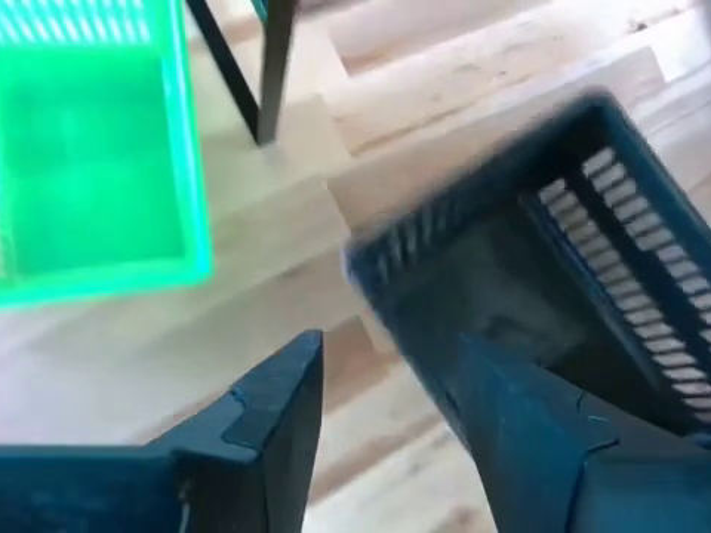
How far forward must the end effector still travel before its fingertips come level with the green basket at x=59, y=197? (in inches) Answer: Approx. 6.2 inches
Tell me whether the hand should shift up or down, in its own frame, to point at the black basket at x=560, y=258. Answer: Down
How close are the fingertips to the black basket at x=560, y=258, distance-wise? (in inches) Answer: Approx. 10.1 inches
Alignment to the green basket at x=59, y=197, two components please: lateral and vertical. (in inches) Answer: Left: 6.6 inches, then up: 0.2 inches
